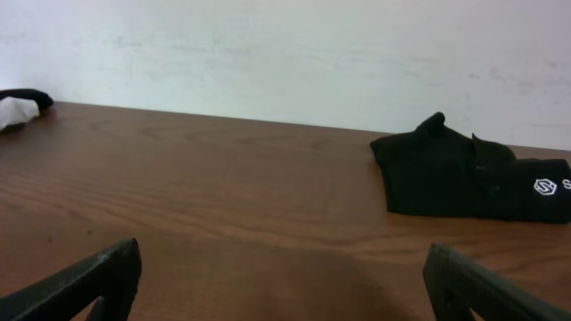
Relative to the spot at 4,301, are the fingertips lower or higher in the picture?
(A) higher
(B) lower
A
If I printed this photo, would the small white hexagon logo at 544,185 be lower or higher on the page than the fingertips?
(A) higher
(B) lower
A
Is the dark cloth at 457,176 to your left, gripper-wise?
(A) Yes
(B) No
B
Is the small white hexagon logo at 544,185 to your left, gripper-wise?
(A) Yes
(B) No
B
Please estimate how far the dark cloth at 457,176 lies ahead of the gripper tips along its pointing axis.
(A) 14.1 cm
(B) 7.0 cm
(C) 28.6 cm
C
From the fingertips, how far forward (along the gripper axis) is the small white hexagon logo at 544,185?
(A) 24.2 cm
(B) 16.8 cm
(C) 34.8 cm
A
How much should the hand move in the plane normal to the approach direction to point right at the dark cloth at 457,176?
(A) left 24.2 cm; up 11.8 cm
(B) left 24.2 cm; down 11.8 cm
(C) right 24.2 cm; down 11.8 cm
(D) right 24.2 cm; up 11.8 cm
C
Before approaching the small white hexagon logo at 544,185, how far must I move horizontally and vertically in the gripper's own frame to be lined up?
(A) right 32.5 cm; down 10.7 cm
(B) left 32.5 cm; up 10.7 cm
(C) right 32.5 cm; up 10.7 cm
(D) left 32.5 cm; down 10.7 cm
A
